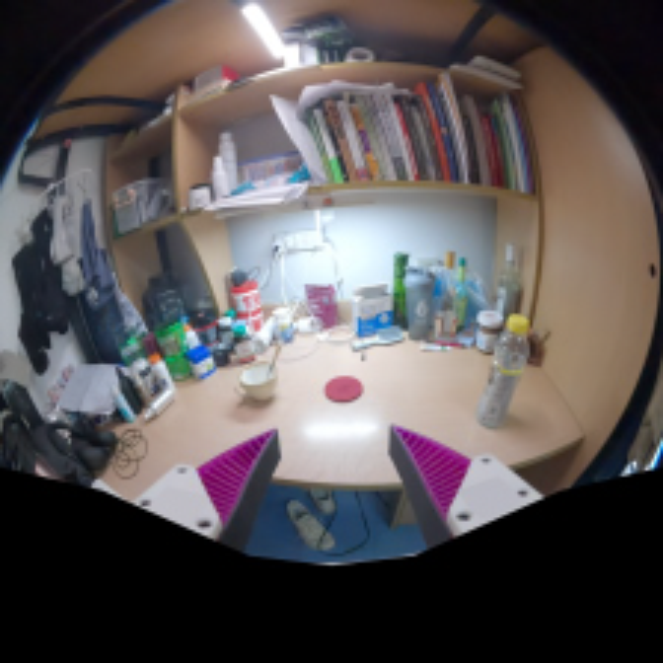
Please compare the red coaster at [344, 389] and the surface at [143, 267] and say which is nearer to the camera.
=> the red coaster at [344, 389]
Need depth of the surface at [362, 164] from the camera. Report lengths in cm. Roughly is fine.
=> 53cm
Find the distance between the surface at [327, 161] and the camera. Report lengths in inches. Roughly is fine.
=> 22in
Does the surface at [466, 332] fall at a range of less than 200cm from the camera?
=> yep
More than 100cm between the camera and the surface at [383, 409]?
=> nope
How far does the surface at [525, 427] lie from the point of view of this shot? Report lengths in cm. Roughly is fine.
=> 41cm
